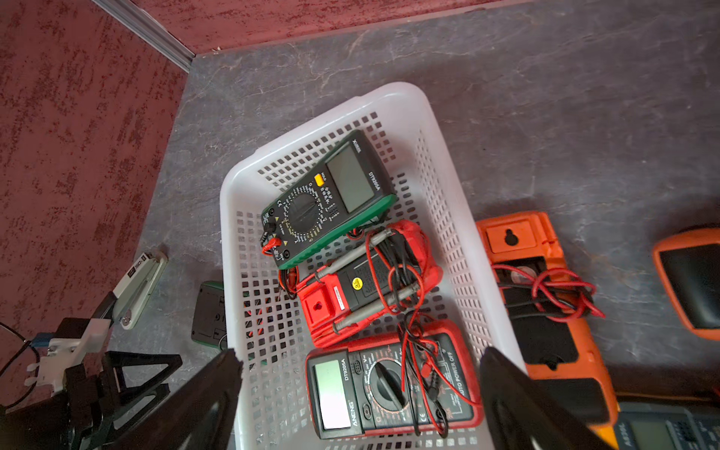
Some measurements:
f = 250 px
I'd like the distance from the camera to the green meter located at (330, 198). Depth: 28.0 cm.
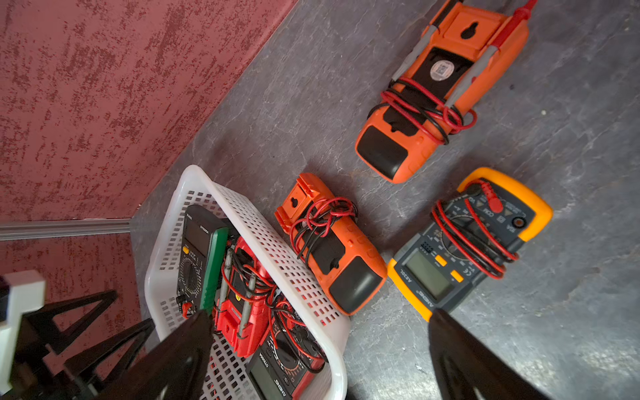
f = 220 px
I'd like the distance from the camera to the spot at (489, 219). Depth: 19.2 cm.
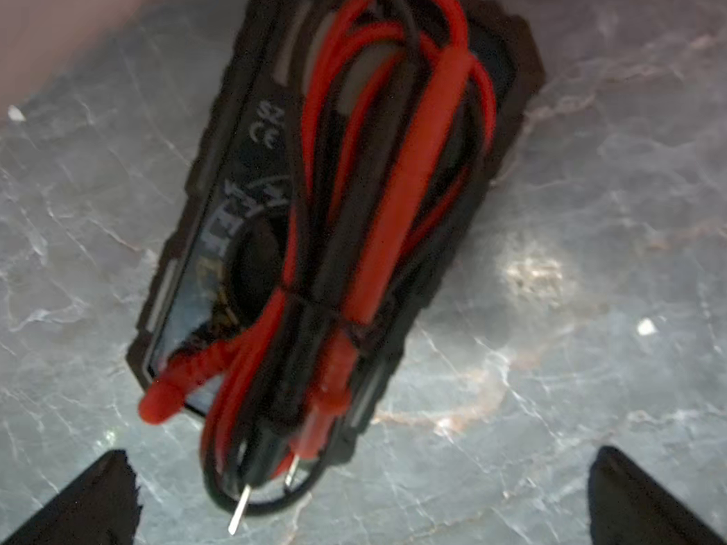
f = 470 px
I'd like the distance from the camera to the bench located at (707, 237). Depth: 13.4 cm.
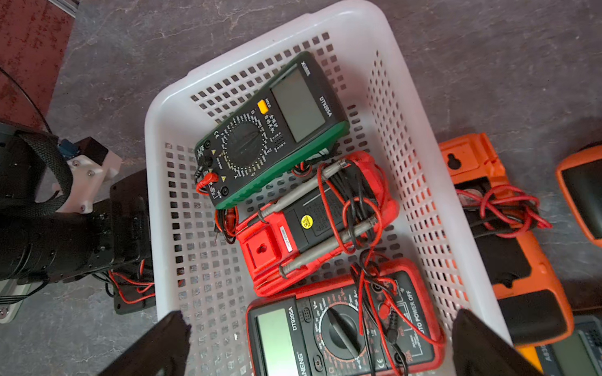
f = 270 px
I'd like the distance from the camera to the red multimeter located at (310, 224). Depth: 26.8 cm.
